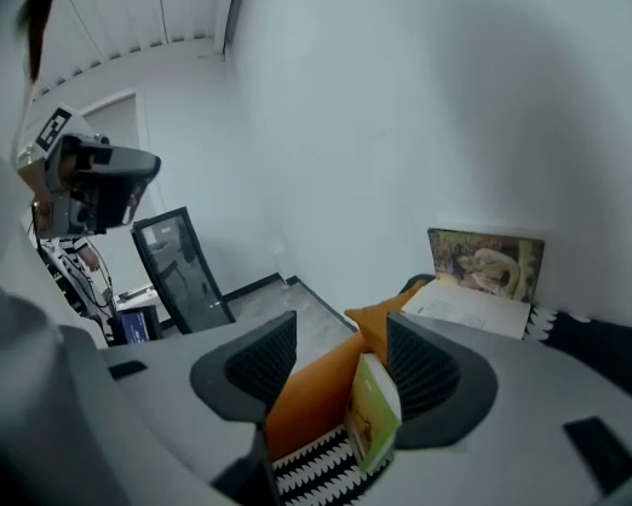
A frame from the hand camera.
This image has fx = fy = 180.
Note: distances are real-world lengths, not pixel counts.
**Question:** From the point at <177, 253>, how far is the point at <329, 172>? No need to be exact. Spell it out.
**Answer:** one hundred nineteen centimetres

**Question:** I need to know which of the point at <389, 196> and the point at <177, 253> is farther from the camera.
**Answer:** the point at <177, 253>

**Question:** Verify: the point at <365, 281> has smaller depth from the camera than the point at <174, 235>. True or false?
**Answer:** true

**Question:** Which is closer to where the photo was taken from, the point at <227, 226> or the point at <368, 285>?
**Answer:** the point at <368, 285>

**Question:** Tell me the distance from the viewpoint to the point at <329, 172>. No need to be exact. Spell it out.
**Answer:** sixty-three centimetres

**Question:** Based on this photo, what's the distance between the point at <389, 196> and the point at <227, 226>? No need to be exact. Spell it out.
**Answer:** one hundred eighty centimetres

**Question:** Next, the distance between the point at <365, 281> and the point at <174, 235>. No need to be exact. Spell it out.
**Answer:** one hundred twenty-five centimetres

